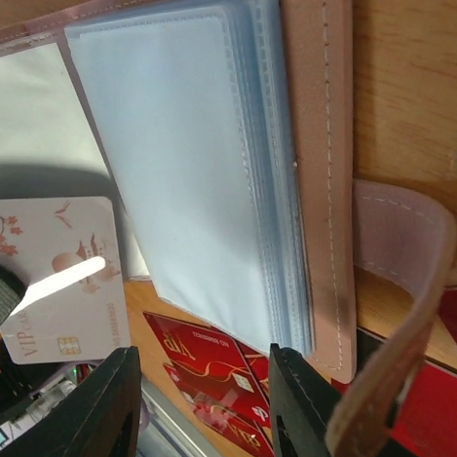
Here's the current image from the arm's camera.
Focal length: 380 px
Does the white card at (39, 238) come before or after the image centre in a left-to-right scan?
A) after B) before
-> B
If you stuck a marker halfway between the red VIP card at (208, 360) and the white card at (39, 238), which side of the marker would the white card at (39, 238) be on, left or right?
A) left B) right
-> A
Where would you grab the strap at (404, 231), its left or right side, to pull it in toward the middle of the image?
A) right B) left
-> B
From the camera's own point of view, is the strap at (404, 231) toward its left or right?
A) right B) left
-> A
